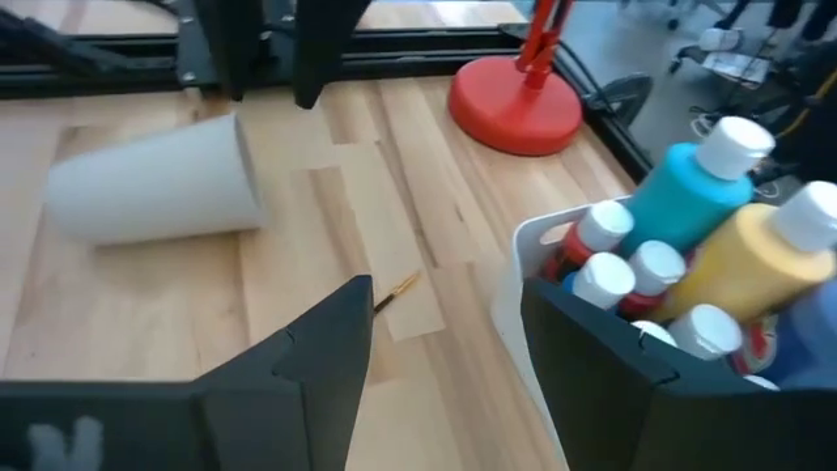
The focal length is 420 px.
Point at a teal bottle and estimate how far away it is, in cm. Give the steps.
Pixel: (696, 187)
Opposite edges: (664, 158), (721, 223)
Size in pixels = √((721 − 664)² + (223 − 158)²) = 86 px
True size ≈ 4.7 cm
Distance = focal length × true size ÷ size in pixels = 420 × 4.7 ÷ 86 = 23.0 cm
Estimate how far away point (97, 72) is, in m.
0.38
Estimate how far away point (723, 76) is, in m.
2.16
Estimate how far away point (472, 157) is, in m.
0.43
